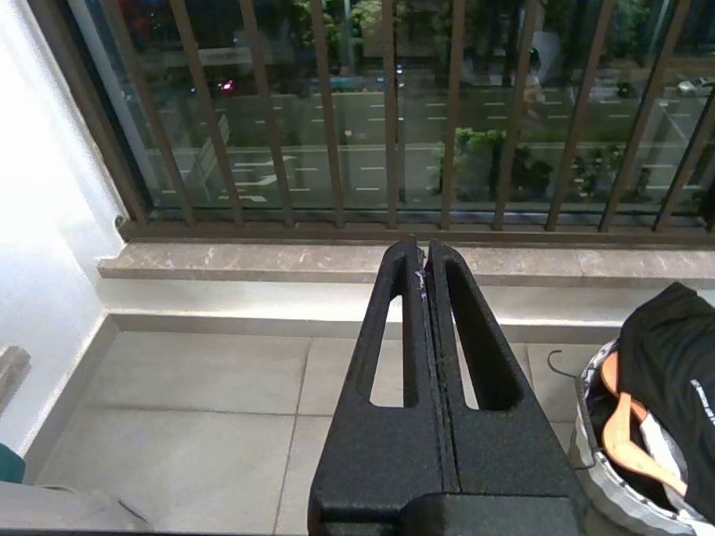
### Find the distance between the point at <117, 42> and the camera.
I'd say 1.0 metres.

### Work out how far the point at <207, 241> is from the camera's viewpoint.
It's 1.3 metres away.

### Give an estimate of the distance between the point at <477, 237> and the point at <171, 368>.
Straight line: 0.9 metres.

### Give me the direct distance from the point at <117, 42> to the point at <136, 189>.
That's roughly 0.4 metres.

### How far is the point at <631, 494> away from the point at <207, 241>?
Somewhere around 1.1 metres.

